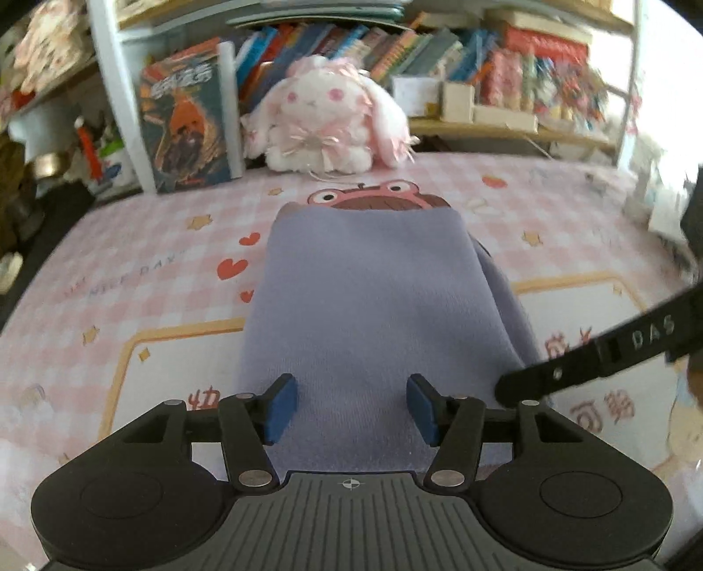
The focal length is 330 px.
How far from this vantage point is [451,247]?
0.757 feet

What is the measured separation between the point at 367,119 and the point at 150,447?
1.404ft

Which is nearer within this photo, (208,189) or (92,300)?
(92,300)

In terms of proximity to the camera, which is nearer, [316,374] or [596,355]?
[596,355]

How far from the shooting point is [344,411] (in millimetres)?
143

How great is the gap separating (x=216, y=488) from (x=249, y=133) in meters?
0.49

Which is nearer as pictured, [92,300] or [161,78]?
[92,300]

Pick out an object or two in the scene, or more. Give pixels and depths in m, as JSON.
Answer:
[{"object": "bookshelf", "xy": [439, 52], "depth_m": 0.429}, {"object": "standing book", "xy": [189, 128], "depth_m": 0.398}, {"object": "folded lavender cloth", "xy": [364, 307], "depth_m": 0.190}, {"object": "worktop", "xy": [131, 272], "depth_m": 0.328}]

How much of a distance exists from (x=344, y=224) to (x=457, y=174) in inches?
9.92

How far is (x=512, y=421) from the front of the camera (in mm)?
85

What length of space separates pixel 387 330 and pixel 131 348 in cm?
23.5

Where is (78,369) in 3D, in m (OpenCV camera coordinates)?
(-0.270, 0.065, 0.234)

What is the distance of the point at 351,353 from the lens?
16.5 cm

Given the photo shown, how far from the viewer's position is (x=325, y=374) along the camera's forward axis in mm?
157

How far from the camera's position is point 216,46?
325 millimetres

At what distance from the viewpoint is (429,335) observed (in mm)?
175

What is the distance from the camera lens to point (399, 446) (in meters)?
0.13

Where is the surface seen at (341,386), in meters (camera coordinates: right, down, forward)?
(-0.005, 0.039, 0.152)
